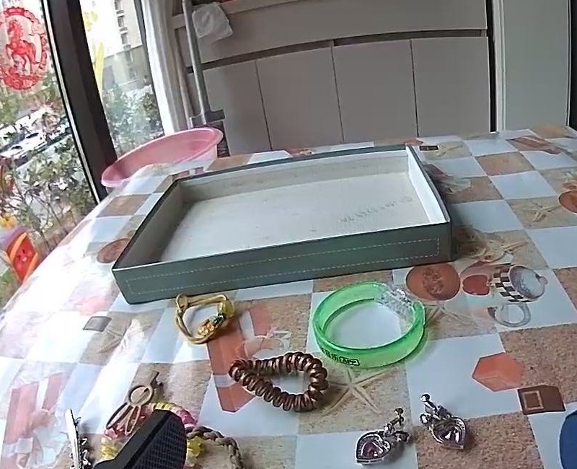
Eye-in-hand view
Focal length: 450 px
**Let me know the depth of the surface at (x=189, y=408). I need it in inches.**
About 10.2 in.

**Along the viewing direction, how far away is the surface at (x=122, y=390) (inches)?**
Roughly 11.2 in from the viewpoint.

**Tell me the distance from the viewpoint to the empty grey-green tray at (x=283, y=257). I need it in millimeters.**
347 mm from the camera.

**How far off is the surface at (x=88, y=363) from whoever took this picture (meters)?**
Depth: 0.317 m.

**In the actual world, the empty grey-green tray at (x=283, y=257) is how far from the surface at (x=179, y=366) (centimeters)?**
11.5 cm or so.

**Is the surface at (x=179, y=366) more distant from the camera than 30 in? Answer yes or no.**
no

